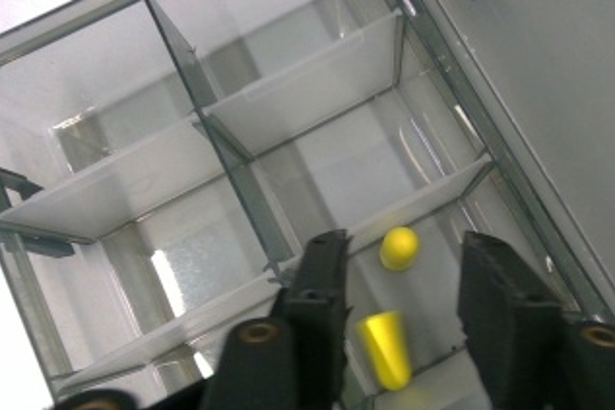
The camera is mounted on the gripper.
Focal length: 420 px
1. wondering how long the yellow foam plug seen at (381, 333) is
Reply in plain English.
The longest side of the yellow foam plug seen at (381, 333) is approximately 0.025 metres.
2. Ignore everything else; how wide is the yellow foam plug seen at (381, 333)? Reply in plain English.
For the yellow foam plug seen at (381, 333), the width is 0.013 metres.
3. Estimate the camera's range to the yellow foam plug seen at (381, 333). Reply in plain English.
The z-distance from the camera to the yellow foam plug seen at (381, 333) is 0.133 metres.
